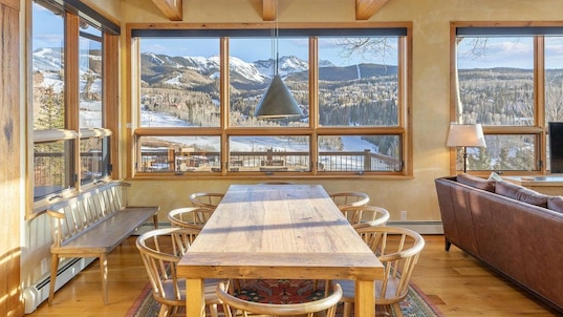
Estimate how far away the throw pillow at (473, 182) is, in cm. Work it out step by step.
Edge pixels: (456, 177), (494, 187)
Physical size ≈ 39.2 cm
Apparent size = √((494 - 456)² + (187 - 177)²) = 39 px
Focal length ≈ 420 px
Distance from the camera = focal length × physical size / apparent size = 420 × 39.2 / 39 = 422.2 cm
